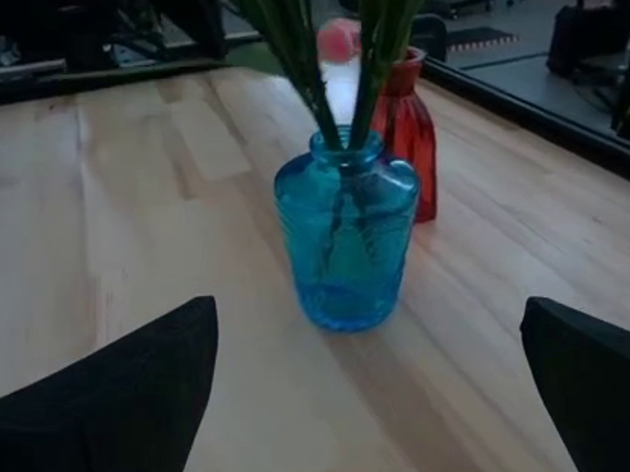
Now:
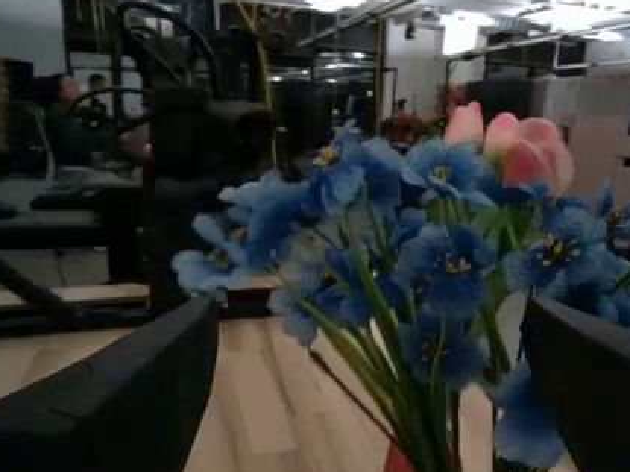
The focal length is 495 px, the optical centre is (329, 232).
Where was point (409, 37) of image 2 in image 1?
out of view
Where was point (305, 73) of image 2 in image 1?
out of view
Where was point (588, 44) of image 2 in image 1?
out of view
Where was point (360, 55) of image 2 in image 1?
out of view
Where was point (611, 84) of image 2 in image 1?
out of view
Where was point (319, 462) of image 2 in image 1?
hidden
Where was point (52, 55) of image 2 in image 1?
out of view
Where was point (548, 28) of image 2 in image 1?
out of view
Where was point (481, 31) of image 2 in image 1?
out of view
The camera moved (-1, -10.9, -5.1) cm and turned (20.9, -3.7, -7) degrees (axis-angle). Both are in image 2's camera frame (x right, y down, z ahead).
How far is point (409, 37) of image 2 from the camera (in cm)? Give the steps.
Same point in image 1: out of view, so can't triangulate
Depth by eye ≈ 537.1 cm
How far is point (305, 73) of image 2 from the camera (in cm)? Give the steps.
Same point in image 1: out of view, so can't triangulate
Depth by eye ≈ 570.9 cm
